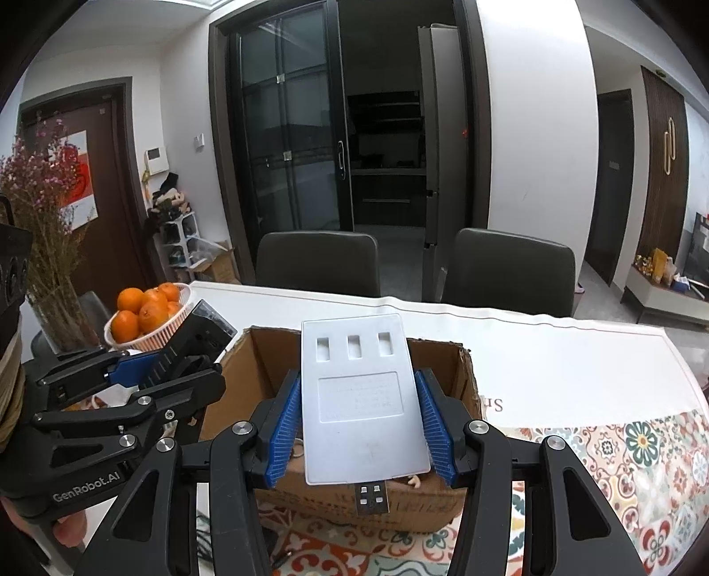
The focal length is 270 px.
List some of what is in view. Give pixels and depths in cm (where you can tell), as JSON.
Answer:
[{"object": "flat white USB hub", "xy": [359, 390], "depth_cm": 10.5}, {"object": "patterned tablecloth", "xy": [643, 451]}]

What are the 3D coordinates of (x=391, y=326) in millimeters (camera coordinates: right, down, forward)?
(15, 10, 123)

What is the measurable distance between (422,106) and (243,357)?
10.927 feet

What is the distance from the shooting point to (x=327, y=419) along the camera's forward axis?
9.8cm

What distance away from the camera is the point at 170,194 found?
147.5 cm

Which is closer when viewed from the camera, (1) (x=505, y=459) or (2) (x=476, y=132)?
(1) (x=505, y=459)

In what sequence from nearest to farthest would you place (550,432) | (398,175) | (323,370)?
(323,370) < (550,432) < (398,175)

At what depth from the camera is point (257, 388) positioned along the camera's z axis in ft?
0.981

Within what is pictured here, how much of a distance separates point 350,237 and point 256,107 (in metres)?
1.314

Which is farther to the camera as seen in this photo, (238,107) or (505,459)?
(238,107)

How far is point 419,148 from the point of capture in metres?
2.798

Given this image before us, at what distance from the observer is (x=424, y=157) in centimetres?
282.7

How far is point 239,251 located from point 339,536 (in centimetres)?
181.2

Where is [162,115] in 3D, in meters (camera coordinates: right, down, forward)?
(-1.439, -1.393, 1.243)

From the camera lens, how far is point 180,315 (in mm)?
478

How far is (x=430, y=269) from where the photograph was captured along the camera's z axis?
1680mm

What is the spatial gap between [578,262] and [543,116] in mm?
782

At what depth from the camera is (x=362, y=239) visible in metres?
0.651
